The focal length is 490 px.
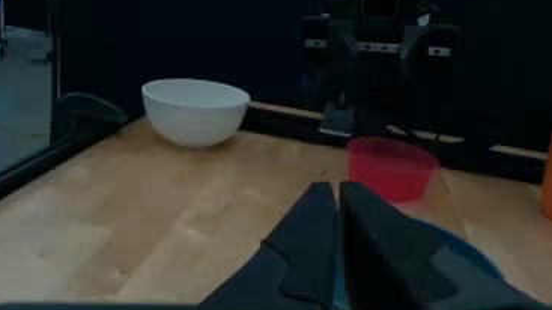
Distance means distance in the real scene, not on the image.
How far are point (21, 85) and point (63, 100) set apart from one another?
10.042 ft

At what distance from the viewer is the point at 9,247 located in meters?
0.41

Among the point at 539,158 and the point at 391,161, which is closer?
the point at 391,161

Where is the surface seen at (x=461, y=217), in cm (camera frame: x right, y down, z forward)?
(22.3, 7.5, 58.7)

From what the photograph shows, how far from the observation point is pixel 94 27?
1318 mm

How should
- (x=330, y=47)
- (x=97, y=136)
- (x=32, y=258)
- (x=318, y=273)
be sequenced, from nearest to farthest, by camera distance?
1. (x=318, y=273)
2. (x=32, y=258)
3. (x=330, y=47)
4. (x=97, y=136)

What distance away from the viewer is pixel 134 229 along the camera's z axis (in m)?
0.47

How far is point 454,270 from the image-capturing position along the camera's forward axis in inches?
2.63

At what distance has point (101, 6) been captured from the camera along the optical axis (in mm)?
1287

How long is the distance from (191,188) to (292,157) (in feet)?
0.61

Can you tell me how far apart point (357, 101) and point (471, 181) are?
20.5cm

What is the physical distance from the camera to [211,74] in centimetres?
122.8

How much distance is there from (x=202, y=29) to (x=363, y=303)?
46.74 inches

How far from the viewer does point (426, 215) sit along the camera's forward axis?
0.58 metres

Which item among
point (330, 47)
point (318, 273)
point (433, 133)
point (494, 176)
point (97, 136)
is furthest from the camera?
point (433, 133)

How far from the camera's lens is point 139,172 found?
0.58m

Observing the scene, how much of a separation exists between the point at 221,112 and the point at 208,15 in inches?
24.93

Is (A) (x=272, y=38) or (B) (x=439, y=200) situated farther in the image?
(A) (x=272, y=38)

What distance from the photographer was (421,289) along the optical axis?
2.44 inches

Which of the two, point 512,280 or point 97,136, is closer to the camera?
point 512,280

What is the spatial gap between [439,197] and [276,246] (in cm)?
60.0

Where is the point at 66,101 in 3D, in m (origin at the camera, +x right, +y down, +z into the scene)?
(-0.284, -0.073, 0.663)

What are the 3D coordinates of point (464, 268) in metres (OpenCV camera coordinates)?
(0.026, 0.016, 0.067)
